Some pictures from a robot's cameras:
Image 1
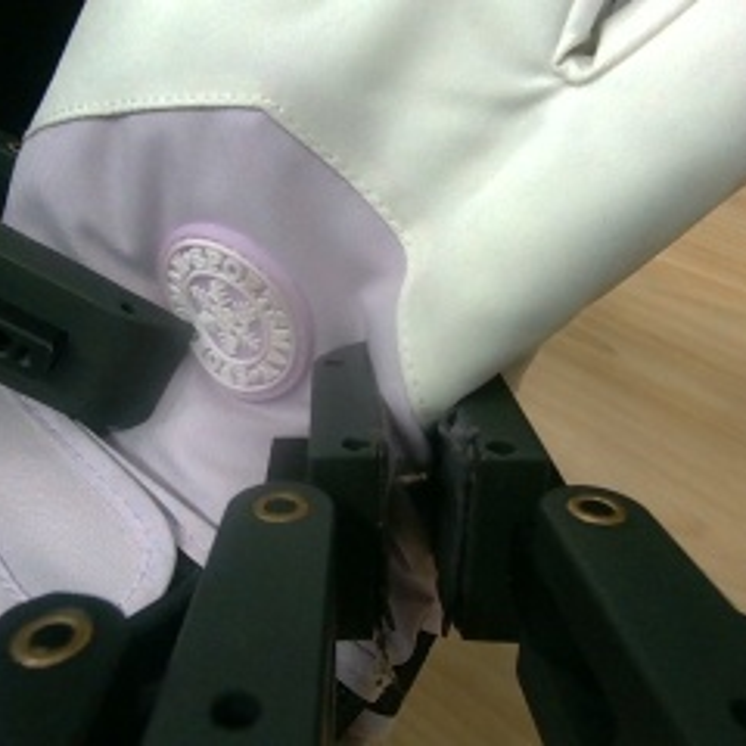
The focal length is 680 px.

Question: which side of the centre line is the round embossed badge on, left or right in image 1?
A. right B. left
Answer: B

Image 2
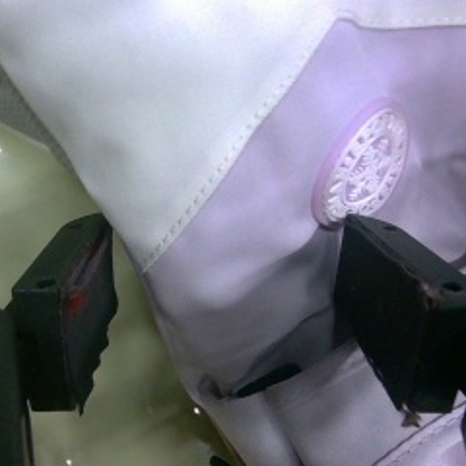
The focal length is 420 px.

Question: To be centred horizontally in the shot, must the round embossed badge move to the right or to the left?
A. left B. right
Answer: A

